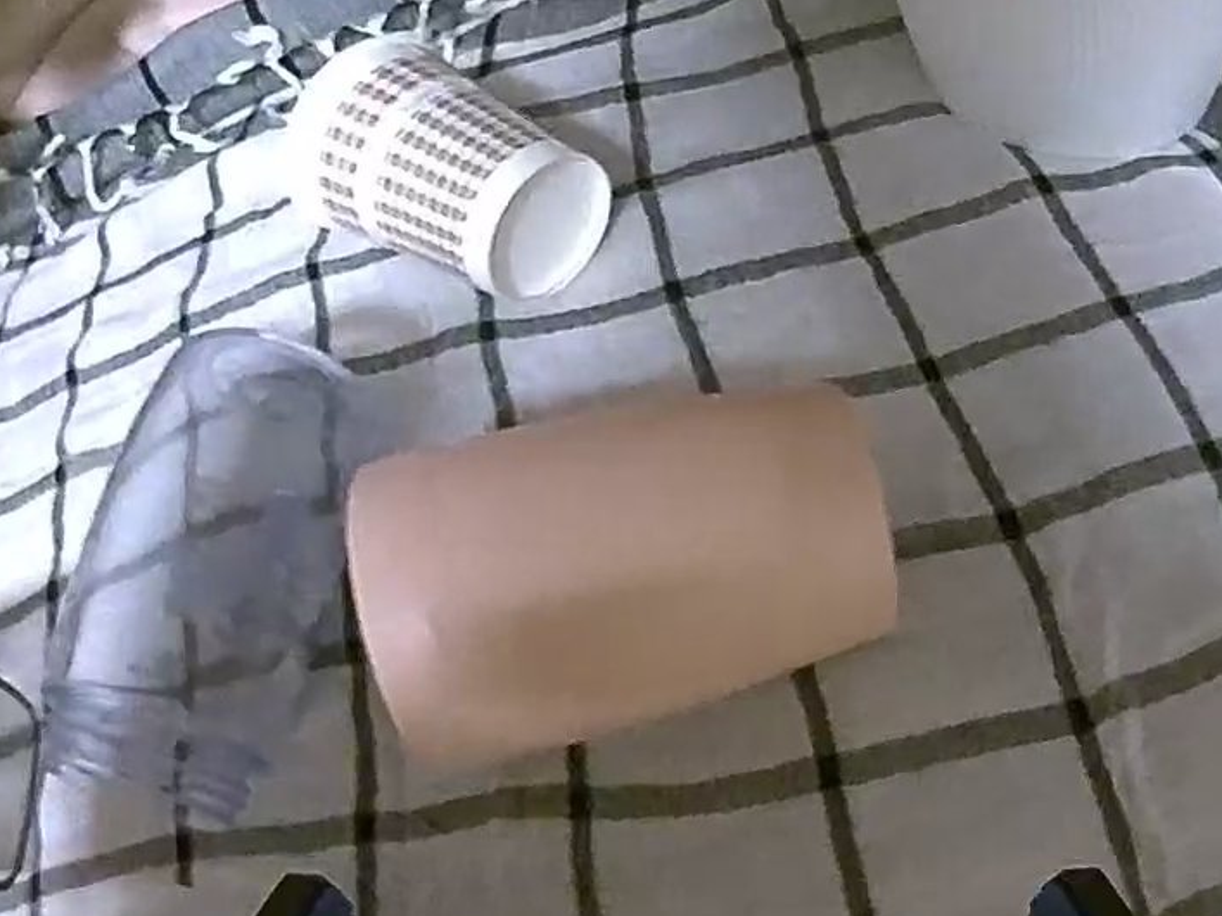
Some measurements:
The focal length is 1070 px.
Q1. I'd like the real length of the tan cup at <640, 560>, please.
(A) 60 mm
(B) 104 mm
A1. B

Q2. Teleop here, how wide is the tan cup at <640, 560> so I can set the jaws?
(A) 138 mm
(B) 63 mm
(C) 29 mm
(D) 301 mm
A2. B

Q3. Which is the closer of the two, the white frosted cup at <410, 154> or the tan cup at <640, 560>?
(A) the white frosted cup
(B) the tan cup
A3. B

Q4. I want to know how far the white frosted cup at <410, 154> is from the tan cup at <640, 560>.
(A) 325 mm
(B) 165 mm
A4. B

